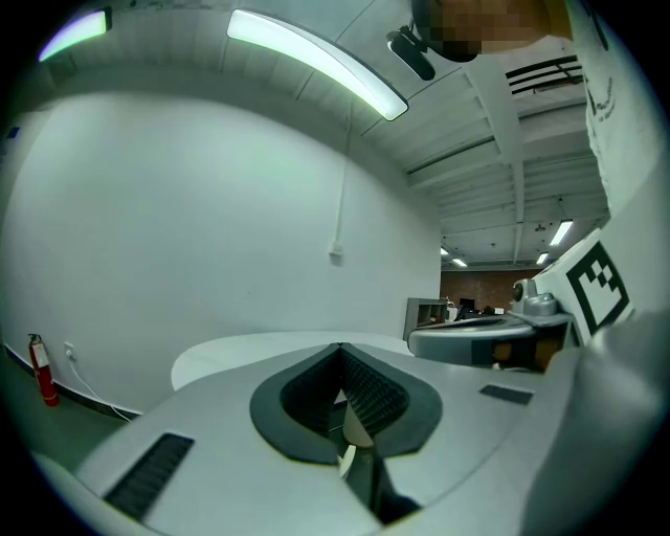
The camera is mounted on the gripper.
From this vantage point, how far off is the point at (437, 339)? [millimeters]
103 millimeters.
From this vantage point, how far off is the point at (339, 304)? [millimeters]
1108 millimeters.
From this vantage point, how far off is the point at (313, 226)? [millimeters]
1009 millimeters.
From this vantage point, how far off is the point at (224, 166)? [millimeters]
698 millimeters.
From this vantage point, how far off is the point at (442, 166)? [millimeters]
1329 millimeters.
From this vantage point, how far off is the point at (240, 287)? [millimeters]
762 millimeters.
